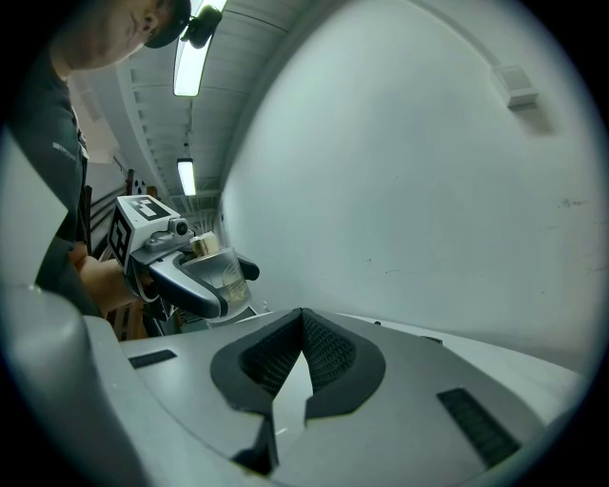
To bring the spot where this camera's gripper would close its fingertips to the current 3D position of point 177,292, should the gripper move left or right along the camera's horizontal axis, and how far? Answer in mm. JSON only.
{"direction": "left", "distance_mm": 105}

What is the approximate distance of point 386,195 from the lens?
1.204 ft

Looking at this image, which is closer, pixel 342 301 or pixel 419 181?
pixel 419 181

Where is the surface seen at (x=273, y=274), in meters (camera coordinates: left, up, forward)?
(0.242, -0.245, 1.082)

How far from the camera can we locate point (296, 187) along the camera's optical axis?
679 mm

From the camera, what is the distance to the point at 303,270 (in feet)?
2.496

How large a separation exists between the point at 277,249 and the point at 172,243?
811 millimetres

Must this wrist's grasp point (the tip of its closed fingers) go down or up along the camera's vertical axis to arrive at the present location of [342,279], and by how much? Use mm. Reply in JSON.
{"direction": "down", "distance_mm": 93}

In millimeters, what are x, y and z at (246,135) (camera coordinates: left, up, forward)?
(539, 998, 1102)

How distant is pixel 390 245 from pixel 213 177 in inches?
124.91

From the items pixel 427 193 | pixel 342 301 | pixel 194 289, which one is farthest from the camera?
pixel 342 301

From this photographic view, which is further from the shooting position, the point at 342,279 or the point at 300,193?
the point at 300,193

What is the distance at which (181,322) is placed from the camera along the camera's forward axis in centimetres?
176.4

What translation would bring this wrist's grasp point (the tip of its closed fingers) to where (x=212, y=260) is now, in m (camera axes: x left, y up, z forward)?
(0.087, 0.035, 0.025)

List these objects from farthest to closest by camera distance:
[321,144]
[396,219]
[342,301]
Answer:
[342,301]
[321,144]
[396,219]

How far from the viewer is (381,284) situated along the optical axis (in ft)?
1.402

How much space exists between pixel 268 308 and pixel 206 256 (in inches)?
56.55

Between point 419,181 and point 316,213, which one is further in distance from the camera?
point 316,213

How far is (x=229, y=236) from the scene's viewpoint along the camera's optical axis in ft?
7.879

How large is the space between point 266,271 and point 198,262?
3.605 ft

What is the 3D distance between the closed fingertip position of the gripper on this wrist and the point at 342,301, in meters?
0.532

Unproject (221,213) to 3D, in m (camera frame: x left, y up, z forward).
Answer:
(1.834, 0.642, 2.863)

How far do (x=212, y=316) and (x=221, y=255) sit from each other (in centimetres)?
6.3

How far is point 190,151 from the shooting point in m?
1.512

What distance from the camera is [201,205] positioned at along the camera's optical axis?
3.228m

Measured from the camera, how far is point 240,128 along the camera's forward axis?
4.068 ft

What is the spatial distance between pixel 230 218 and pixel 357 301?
7.063 feet
